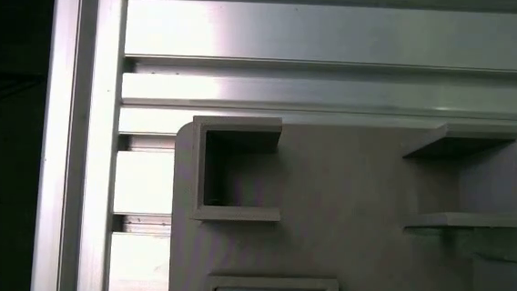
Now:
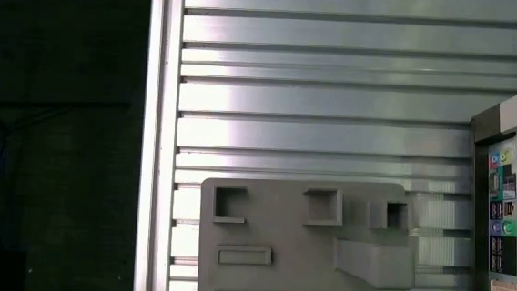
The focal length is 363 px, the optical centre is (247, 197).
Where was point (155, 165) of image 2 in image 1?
[77, 98]
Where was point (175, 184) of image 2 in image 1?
[120, 137]
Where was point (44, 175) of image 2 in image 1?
[9, 167]
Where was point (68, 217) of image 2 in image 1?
hidden
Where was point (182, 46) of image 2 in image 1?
out of view
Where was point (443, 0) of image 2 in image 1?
out of view
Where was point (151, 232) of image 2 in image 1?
[68, 243]
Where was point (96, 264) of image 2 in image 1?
hidden
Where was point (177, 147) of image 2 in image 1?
[125, 60]
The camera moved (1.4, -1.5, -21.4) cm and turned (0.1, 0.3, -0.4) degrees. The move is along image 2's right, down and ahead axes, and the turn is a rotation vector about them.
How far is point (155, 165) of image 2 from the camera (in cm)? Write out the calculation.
In image 1: (77, 98)
Lens distortion: small
Without the rotation = (77, 98) rotated by (-0.1, -0.3, 0.4) degrees = (75, 97)
Parallax in x = 75 - 155 = -80 px
Pixels from centre = 75 - 247 = -172 px
Depth = (focal length * move right - pixels from centre * move ahead) / parallax = (363 * 1.4 - (-172) * (-21.4)) / (-80) = (508.2 - 3680.8) / (-80) = -3172.6 / (-80) = 39.7 cm
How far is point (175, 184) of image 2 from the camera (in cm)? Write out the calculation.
In image 1: (120, 137)
Lens distortion: small
Without the rotation = (120, 137) rotated by (-0.1, -0.3, 0.4) degrees = (118, 137)
Parallax in x = 118 - 175 = -57 px
Pixels from centre = 118 - 247 = -129 px
Depth = (focal length * move right - pixels from centre * move ahead) / parallax = (363 * 1.4 - (-129) * (-21.4)) / (-57) = (508.2 - 2760.6) / (-57) = -2252.4 / (-57) = 39.5 cm
